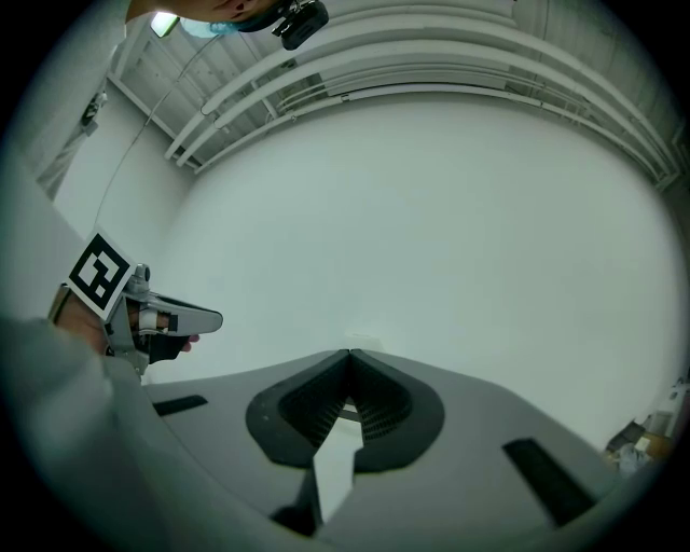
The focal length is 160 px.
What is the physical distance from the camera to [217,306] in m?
0.586

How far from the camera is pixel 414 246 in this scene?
1.378ft

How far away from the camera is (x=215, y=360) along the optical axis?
504 mm

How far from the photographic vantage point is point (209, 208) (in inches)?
36.38

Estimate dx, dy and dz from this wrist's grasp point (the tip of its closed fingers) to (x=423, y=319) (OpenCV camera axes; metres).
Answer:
(0.183, 0.064, 0.253)

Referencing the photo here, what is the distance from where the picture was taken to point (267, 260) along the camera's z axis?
0.566 m

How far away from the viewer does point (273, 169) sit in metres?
0.790

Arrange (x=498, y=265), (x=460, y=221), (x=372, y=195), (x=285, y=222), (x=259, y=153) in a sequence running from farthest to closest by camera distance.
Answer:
(x=259, y=153)
(x=285, y=222)
(x=372, y=195)
(x=460, y=221)
(x=498, y=265)

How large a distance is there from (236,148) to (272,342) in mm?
1854

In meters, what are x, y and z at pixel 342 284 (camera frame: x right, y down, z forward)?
(-0.018, 0.037, 0.450)

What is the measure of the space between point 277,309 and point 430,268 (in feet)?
1.523

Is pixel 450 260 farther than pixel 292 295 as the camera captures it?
No

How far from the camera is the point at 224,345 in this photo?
51.1cm

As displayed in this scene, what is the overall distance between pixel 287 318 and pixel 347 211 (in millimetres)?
391

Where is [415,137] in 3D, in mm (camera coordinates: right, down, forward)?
(292, -583, 568)

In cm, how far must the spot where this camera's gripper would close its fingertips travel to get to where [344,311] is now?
32.2

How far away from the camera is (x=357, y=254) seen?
463mm

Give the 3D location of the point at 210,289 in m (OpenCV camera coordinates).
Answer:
(-0.651, 0.089, 0.633)

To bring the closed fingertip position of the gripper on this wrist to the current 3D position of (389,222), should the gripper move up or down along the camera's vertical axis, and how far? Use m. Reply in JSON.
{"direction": "up", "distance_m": 0.195}

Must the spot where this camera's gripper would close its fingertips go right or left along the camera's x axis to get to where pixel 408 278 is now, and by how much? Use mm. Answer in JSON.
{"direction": "right", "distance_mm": 157}

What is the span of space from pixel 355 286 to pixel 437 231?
27.3cm

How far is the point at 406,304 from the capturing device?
38.2 centimetres

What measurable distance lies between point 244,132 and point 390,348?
2367 mm

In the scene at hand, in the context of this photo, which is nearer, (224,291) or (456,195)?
(456,195)

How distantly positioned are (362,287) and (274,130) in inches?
60.84

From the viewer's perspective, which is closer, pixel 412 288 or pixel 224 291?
pixel 412 288

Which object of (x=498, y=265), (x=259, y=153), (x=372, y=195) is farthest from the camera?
(x=259, y=153)
